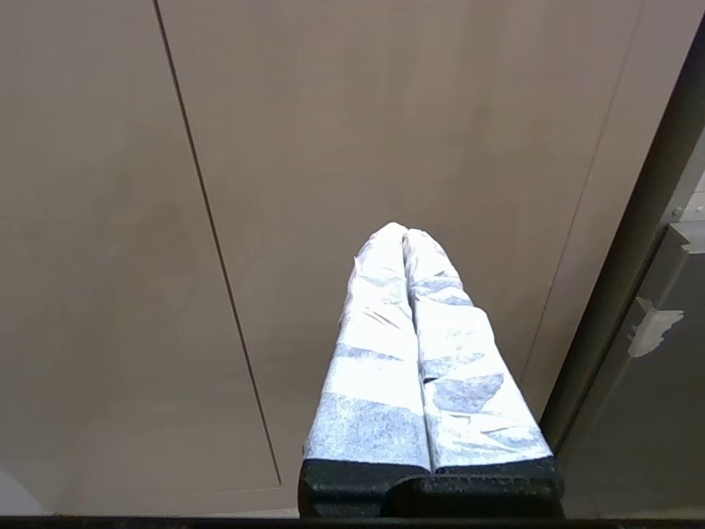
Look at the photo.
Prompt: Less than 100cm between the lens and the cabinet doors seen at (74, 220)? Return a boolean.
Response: True

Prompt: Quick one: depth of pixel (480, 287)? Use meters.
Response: 0.691m.

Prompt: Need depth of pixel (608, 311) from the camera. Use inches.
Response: 28.2in.

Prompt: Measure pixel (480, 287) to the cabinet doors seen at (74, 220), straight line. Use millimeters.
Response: 533mm.

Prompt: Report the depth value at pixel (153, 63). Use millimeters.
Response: 459mm.

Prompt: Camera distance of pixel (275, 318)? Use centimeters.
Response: 70.8cm.

